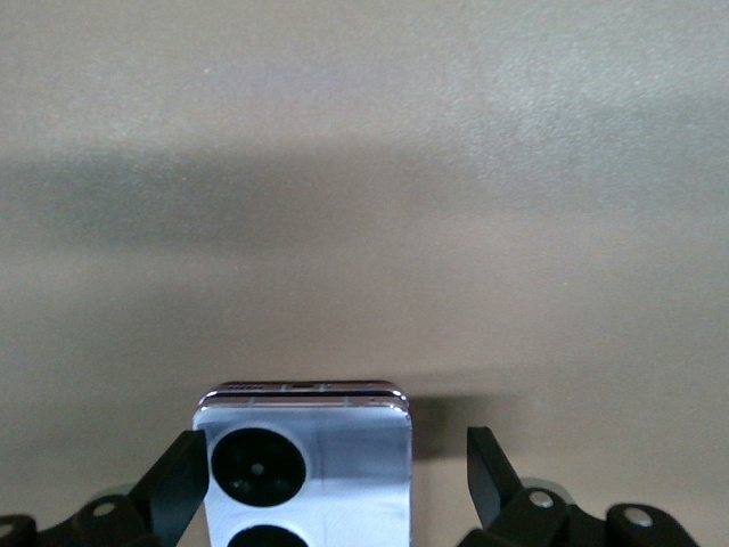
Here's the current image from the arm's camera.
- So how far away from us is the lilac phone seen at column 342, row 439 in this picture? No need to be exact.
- Its depth is about 0.14 metres.
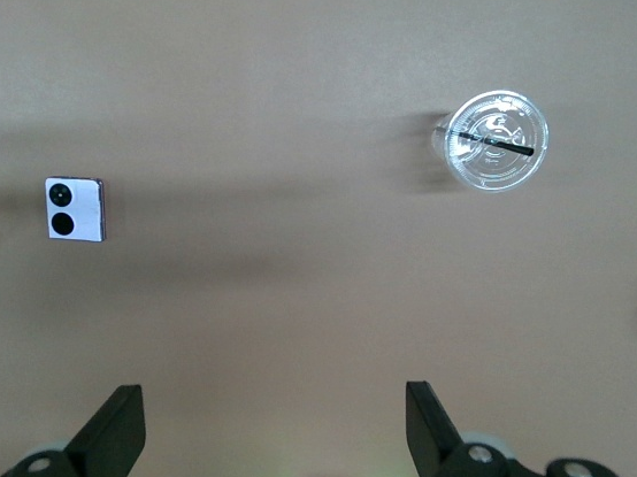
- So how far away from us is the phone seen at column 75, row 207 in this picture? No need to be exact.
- Its depth is about 0.59 metres.
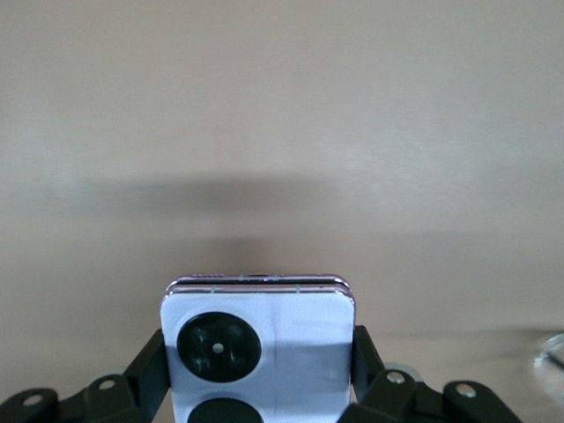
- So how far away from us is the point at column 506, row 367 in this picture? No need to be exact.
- Its depth is about 0.29 metres.
